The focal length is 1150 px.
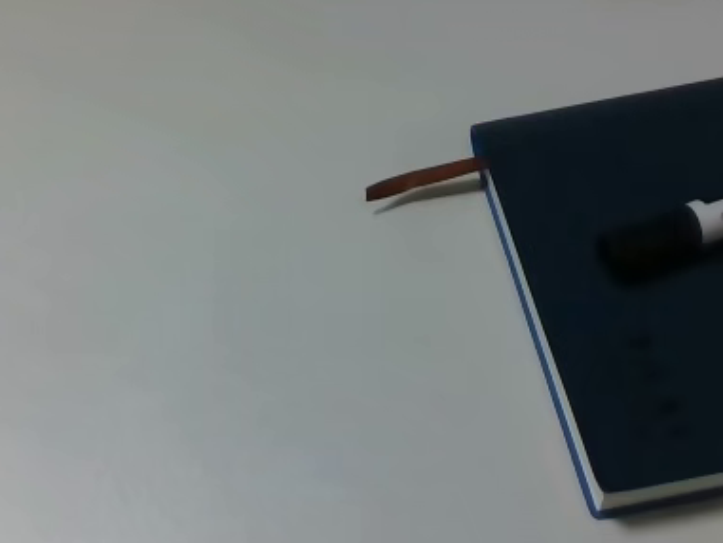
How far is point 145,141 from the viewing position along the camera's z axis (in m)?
0.455

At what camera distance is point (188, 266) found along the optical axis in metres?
0.421

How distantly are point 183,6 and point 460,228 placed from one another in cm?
16.4

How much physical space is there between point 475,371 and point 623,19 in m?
0.177

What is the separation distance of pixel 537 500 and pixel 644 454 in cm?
3.6

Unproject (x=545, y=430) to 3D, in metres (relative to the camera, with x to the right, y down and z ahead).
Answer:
(0.061, 0.052, 0.380)

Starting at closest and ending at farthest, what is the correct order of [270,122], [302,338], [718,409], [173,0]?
1. [718,409]
2. [302,338]
3. [270,122]
4. [173,0]

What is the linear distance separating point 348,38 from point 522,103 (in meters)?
0.079

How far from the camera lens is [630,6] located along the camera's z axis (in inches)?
19.14

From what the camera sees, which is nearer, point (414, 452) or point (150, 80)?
point (414, 452)

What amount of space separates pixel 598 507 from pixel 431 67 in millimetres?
200

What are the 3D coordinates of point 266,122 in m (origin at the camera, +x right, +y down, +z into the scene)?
(-0.038, -0.059, 0.459)

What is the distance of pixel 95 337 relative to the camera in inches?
15.97

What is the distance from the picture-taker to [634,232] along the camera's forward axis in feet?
1.286

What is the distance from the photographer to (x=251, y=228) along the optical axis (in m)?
0.430

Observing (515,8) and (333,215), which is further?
(515,8)

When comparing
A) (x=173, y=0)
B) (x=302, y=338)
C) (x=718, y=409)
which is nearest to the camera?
(x=718, y=409)

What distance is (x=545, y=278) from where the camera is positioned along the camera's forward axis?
393 millimetres

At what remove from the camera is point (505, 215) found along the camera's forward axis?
41.0 cm

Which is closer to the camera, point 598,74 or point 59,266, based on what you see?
point 59,266

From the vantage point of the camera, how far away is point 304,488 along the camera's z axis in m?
0.371

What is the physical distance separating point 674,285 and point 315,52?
18.0 centimetres

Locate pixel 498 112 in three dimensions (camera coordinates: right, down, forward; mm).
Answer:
(54, -62, 457)
